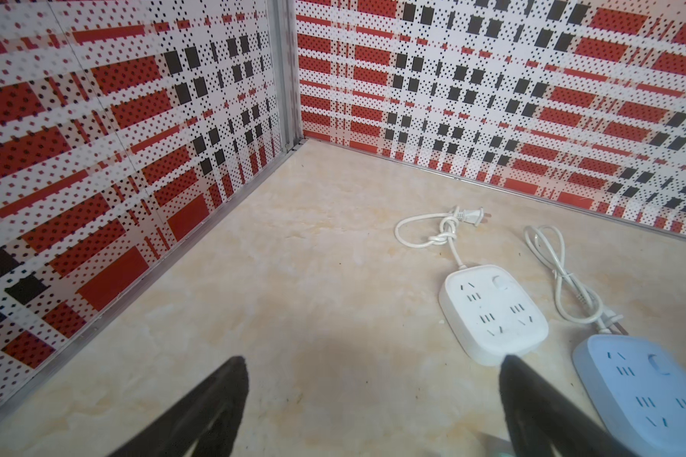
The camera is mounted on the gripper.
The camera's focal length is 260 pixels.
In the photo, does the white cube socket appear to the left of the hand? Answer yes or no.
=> No
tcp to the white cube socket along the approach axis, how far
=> 0.151 m
